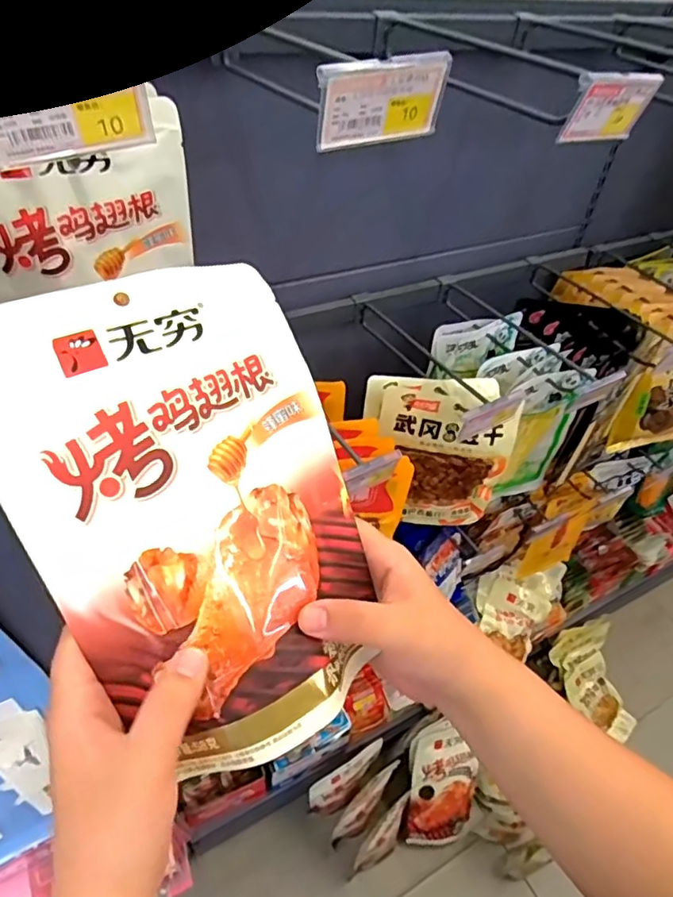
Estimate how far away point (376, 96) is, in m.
0.327
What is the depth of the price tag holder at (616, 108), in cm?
41.0
